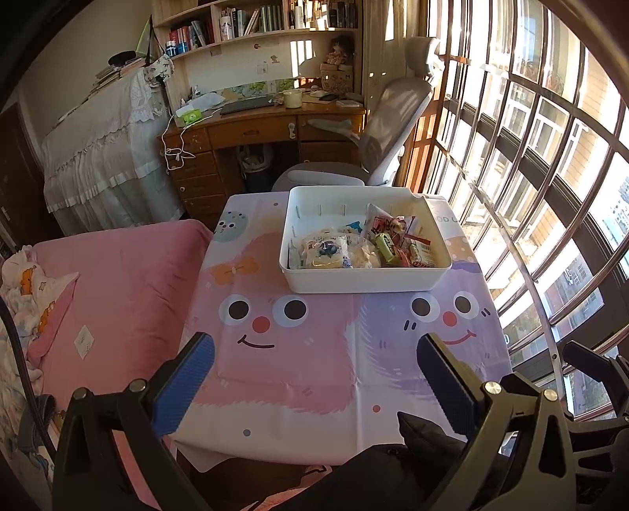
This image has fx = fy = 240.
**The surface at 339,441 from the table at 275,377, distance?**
Close to 15.3 cm.

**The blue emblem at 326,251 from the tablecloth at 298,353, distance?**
Close to 18.4 cm.

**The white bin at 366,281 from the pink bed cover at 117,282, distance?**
Close to 82.8 cm.

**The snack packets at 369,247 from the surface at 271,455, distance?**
Close to 40.4 cm.

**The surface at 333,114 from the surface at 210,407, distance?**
Close to 123.9 cm.

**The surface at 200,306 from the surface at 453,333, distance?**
Close to 51.6 cm.

